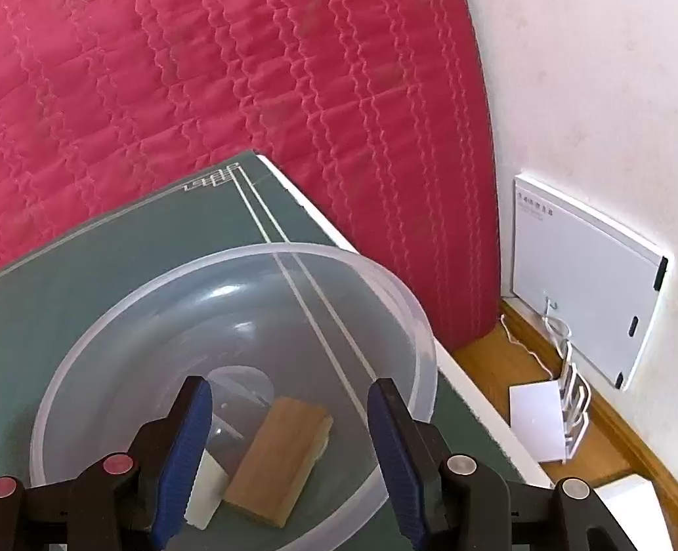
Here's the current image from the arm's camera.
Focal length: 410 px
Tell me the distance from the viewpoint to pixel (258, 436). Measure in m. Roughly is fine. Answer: Approx. 0.17 meters.
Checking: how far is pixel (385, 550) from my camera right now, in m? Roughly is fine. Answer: Approx. 0.13 meters.
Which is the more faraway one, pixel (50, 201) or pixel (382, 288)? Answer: Pixel (50, 201).
